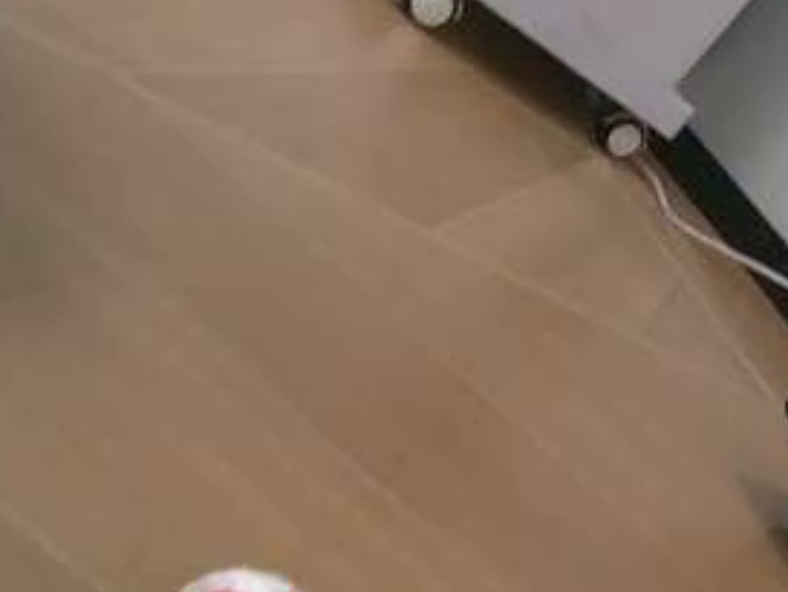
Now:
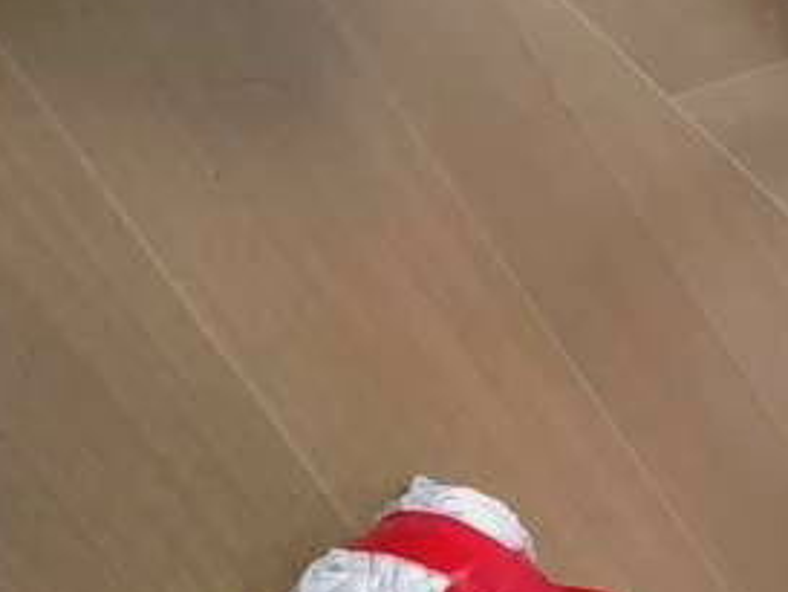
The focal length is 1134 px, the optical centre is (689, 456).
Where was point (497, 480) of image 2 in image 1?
[299, 574]
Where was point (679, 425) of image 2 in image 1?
[483, 502]
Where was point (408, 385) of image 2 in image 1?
[195, 511]
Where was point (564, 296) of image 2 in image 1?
[344, 413]
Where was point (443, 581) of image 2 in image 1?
out of view
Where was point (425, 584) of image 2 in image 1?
out of view
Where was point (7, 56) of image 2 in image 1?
out of view
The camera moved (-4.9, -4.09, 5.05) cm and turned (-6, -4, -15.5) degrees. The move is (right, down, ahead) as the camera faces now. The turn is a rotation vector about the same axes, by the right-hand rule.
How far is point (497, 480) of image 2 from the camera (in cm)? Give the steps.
Match in image 1: (299, 574)
Lens distortion: small
With the camera's turn undone = (299, 574) rotated by (6, 4, 15.5) degrees = (384, 360)
Disparity in y = 360 − 480 = -120 px
Pixels from centre = 360 − 456 = -96 px
Depth = (focal length × move down − pixels from centre × move ahead) ÷ disparity = (1134 × (-4.09) − (-96) × 5.05) ÷ (-120) = (-4638.06 − (-484.8)) ÷ (-120) = -4153.26 ÷ (-120) = 34.6 cm
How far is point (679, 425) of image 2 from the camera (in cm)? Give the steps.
Match in image 1: (483, 502)
Lens distortion: small
With the camera's turn undone = (483, 502) rotated by (6, 4, 15.5) degrees = (574, 339)
Disparity in x = 574 − 679 = -105 px
Pixels from centre = 574 − 689 = -115 px
Depth = (focal length × move right − pixels from centre × move ahead) ÷ disparity = (1134 × (-4.9) − (-115) × 5.05) ÷ (-105) = (-5556.6 − (-580.75)) ÷ (-105) = -4975.85 ÷ (-105) = 47.4 cm
